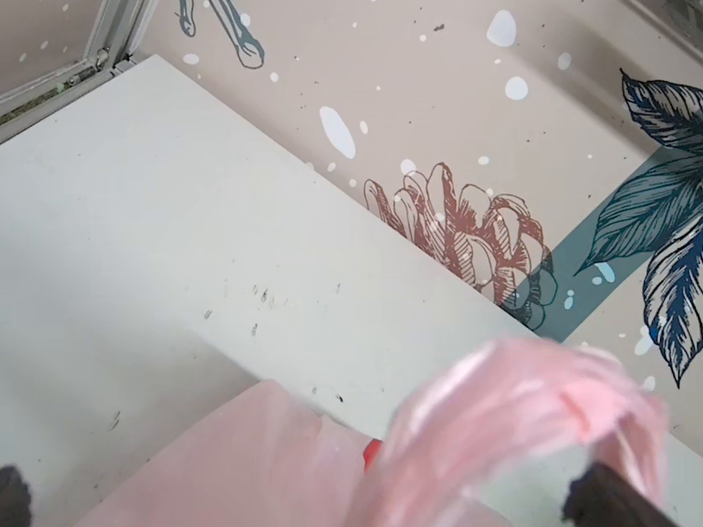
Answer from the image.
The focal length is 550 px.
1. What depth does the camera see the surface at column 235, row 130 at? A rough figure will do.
The surface at column 235, row 130 sits about 60 centimetres away.
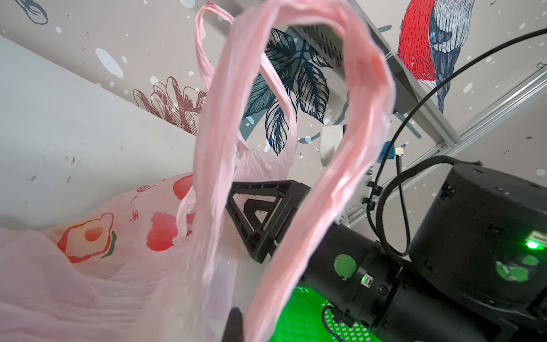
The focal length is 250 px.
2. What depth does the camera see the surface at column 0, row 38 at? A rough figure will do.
The surface at column 0, row 38 sits about 39 centimetres away.
